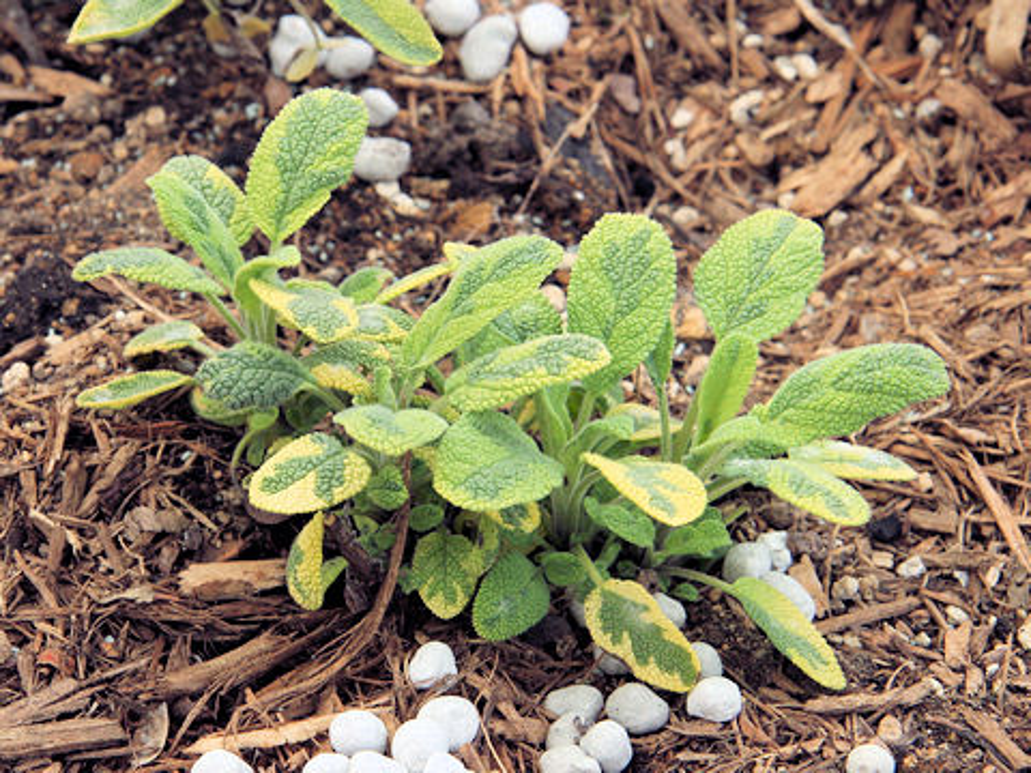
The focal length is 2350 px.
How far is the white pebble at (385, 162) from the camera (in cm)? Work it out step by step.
Endpoints: (354, 160), (411, 160)
Physical span ≈ 2.1 cm
Span in pixels = 411 − 354 = 57 px
Distance from the camera = focal length × physical span ÷ span in pixels = 2350 × 2.1 ÷ 57 = 86.6 cm
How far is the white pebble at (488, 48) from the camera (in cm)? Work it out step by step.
Endpoints: (488, 16), (488, 82)
Physical span ≈ 2.5 cm
Span in pixels = 82 − 16 = 66 px
Distance from the camera = focal length × physical span ÷ span in pixels = 2350 × 2.5 ÷ 66 = 89.0 cm
